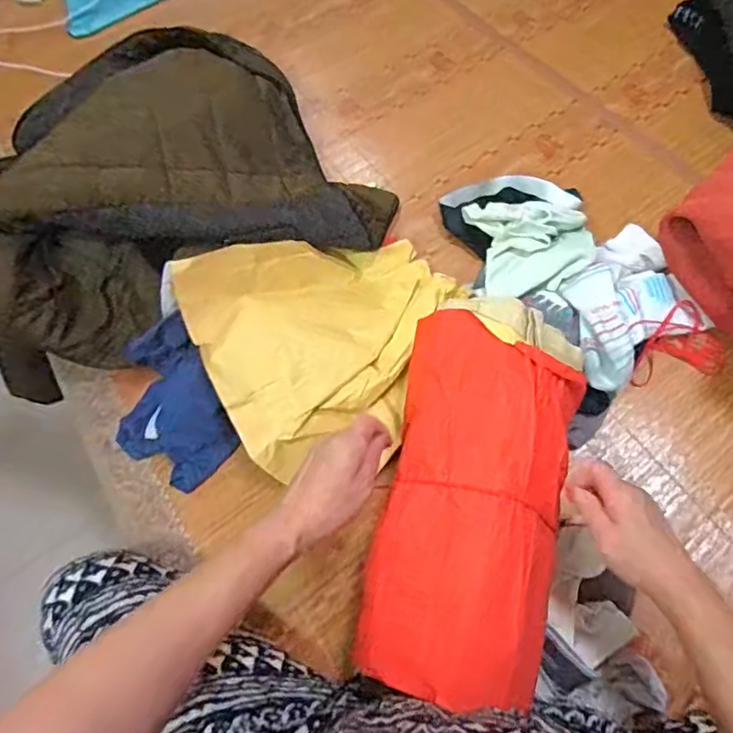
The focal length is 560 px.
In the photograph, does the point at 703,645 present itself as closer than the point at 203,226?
Yes

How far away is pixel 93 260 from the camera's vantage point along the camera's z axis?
0.758 meters

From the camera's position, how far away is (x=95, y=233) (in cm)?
75.3

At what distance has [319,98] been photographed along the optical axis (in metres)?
0.966

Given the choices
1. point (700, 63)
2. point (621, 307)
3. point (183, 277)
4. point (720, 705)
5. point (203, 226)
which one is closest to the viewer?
point (720, 705)

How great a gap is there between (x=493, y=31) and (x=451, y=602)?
96.2 cm

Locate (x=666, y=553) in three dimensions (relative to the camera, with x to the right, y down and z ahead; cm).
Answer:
(24.3, 15.0, 43.8)

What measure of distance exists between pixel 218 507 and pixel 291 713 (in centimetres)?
23.8

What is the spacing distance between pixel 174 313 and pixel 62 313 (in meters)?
0.146

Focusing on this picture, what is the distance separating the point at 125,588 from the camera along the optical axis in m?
0.616

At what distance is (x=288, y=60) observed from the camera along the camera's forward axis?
100.5 centimetres

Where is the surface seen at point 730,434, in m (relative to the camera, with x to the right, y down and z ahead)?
(0.432, 0.082, 0.614)

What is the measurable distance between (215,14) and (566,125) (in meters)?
0.714

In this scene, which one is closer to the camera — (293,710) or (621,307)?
(293,710)

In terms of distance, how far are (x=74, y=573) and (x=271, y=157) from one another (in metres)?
0.561

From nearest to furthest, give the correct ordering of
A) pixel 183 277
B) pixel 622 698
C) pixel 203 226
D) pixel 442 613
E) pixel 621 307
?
1. pixel 442 613
2. pixel 622 698
3. pixel 621 307
4. pixel 183 277
5. pixel 203 226

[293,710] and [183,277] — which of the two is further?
[183,277]

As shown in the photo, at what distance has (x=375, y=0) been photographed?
106.0cm

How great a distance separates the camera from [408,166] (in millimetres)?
876

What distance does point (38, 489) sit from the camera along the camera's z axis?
1.203 m

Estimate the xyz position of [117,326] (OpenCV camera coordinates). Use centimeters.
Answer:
(-29.7, -5.8, 76.7)

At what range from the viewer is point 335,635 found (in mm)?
632

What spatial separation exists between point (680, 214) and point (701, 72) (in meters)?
0.456
